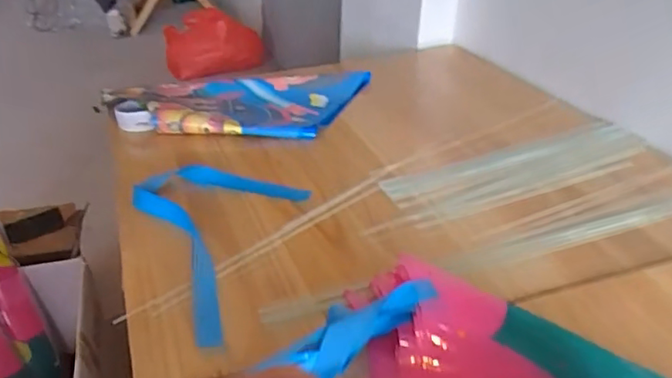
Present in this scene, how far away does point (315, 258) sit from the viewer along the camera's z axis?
66.4 cm

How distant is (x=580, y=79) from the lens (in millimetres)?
1787

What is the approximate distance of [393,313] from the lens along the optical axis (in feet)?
1.74

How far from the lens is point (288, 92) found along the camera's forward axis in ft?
3.59

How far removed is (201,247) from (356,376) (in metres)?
0.27

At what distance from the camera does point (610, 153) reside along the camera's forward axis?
0.88 metres

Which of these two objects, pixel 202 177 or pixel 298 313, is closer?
pixel 298 313

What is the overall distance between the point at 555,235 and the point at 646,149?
290 mm

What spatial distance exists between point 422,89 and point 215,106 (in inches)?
19.04

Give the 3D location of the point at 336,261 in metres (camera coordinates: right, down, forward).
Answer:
(0.000, 0.084, 0.655)

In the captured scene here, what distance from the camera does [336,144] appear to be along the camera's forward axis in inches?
37.12

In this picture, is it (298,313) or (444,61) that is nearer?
(298,313)

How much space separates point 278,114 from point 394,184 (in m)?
0.31

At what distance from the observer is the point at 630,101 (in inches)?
70.28

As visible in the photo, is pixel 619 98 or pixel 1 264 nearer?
pixel 1 264

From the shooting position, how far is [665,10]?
62.94 inches

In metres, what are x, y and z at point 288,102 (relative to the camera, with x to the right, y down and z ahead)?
(-0.090, -0.162, 1.074)

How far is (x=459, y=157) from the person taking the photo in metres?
0.88

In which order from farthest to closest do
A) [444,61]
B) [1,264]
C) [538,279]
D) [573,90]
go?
[573,90], [444,61], [1,264], [538,279]

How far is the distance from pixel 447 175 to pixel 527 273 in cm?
22.7

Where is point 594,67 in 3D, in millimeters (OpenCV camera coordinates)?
(752, -353, 1748)

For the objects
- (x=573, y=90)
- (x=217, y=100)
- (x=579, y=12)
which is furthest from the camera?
(x=573, y=90)

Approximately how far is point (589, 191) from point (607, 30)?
1.07 meters
